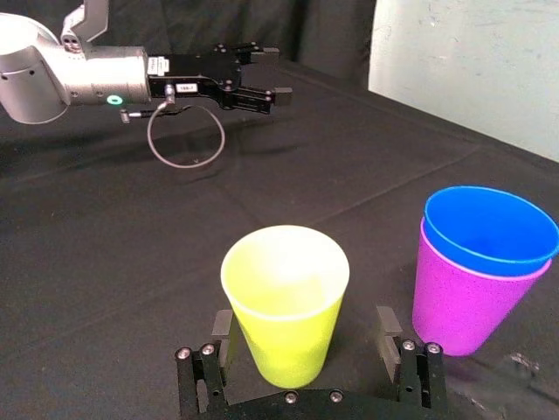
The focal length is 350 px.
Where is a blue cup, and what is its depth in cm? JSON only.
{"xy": [486, 229], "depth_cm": 21.0}
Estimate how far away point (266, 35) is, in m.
0.80
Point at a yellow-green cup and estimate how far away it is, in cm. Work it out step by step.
Position in the image: (286, 273)
Opposite edges: (257, 366), (298, 227)
Apparent size = √((298 − 257)² + (366 − 227)²) = 145 px
Real size ≈ 8.3 cm
Distance = focal length × real size ÷ apparent size = 350 × 8.3 ÷ 145 = 20.0 cm
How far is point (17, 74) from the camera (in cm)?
31.0
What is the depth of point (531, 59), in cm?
61.2
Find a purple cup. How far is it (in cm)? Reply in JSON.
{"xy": [460, 304], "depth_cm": 18.1}
